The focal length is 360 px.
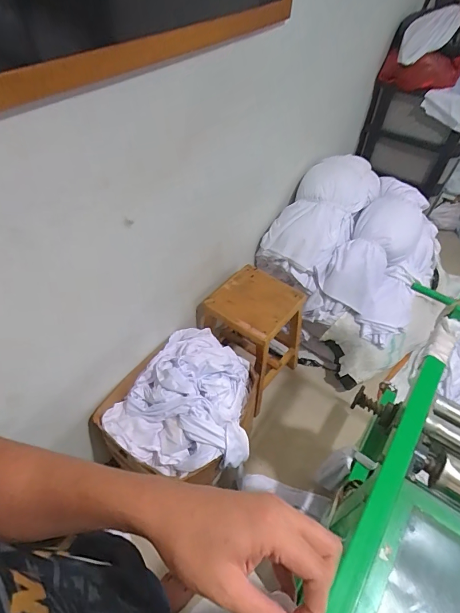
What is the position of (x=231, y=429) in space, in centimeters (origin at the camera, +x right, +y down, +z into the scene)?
(0.4, 36.4, 107.4)

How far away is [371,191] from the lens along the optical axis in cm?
161.0

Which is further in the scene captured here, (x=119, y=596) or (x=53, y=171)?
(x=53, y=171)

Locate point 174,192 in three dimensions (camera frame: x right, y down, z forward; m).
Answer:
(-0.152, -0.314, 0.990)

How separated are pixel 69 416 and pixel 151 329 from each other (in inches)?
14.08

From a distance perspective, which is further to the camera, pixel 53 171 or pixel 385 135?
pixel 385 135

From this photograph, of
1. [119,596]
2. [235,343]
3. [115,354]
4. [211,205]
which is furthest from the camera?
[235,343]

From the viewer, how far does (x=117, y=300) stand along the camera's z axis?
1.047 meters

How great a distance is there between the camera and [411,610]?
0.550 metres

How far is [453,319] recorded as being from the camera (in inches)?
34.61

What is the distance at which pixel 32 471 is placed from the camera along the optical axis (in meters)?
0.338

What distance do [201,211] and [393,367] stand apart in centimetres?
113.6

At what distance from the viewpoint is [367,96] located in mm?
1773

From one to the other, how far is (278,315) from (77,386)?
687 mm

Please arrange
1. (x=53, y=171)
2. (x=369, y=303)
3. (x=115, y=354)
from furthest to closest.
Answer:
1. (x=369, y=303)
2. (x=115, y=354)
3. (x=53, y=171)

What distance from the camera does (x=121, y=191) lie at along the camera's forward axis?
2.595 ft

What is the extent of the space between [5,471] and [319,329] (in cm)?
148.0

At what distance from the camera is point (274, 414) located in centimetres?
165.0

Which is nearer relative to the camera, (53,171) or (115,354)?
(53,171)

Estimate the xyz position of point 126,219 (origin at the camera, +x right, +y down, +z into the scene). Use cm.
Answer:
(-25.1, -20.9, 86.8)

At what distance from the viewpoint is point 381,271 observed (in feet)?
4.822

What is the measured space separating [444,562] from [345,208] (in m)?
1.244

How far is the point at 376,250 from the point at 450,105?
2.682 ft
